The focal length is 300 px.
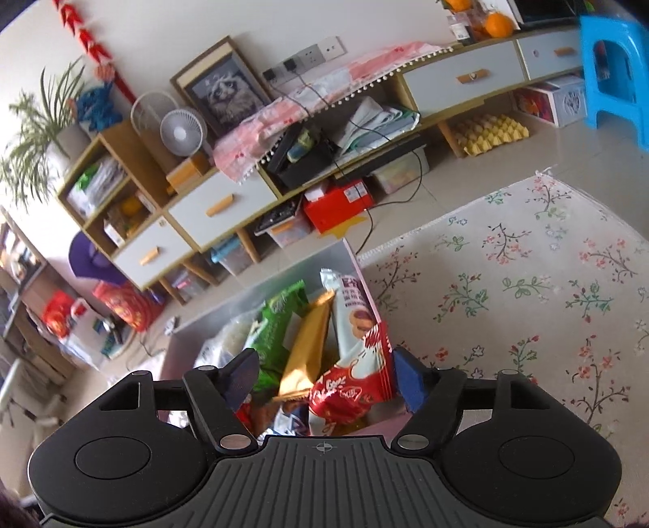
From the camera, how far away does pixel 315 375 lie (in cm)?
20.4

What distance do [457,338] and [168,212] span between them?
3.427ft

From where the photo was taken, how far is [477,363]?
7.65 inches

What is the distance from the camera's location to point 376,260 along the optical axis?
32.8 centimetres

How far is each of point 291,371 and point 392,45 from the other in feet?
3.87

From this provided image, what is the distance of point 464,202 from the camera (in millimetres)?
810

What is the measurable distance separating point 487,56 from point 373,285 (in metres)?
0.96

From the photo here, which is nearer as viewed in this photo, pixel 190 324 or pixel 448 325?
pixel 448 325

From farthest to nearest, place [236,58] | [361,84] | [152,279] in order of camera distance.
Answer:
[152,279], [236,58], [361,84]

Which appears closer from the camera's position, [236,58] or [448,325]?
[448,325]

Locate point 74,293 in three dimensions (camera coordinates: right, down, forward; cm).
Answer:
(-157.9, 7.8, 141.4)

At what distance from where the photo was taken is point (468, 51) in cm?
68.0

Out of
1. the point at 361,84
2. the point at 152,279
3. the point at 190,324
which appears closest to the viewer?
the point at 190,324

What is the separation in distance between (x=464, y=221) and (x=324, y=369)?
0.701ft

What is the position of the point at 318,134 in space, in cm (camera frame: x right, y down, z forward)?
(-2.4, -46.8, 89.3)

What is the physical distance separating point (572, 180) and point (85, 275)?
6.197 feet

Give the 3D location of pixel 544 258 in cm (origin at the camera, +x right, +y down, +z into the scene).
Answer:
(19.2, -2.0, 21.5)

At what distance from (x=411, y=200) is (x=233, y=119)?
2.416 feet

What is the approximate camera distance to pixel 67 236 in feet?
3.92

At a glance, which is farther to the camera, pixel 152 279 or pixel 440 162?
pixel 152 279

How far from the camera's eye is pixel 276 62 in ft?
2.98

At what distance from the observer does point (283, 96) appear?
872 millimetres

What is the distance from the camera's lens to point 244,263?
119.5 cm
